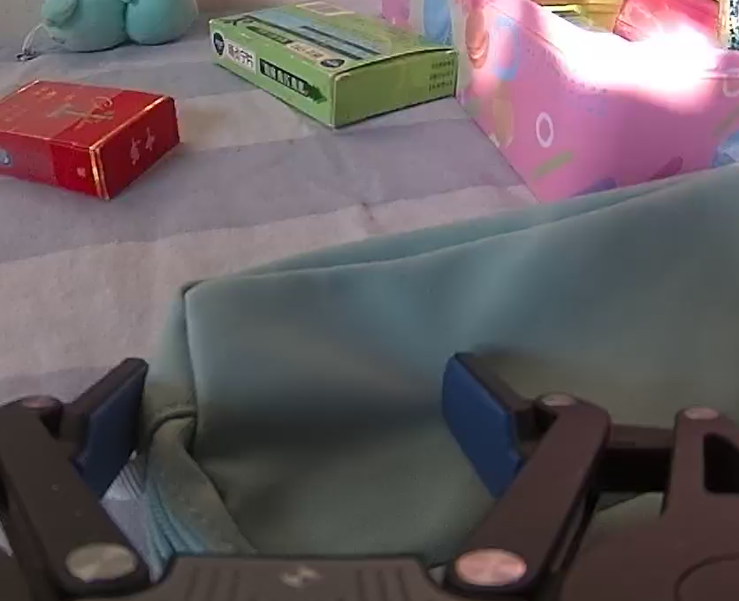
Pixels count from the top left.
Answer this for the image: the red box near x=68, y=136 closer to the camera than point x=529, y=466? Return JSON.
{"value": false}
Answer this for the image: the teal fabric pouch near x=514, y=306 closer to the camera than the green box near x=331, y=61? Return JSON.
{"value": true}
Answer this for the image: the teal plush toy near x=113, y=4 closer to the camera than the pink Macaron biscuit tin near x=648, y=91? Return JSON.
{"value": false}
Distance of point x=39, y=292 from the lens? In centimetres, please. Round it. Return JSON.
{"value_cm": 21}
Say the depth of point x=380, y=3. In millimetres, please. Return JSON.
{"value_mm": 487}
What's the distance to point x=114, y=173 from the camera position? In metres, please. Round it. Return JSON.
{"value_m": 0.25}
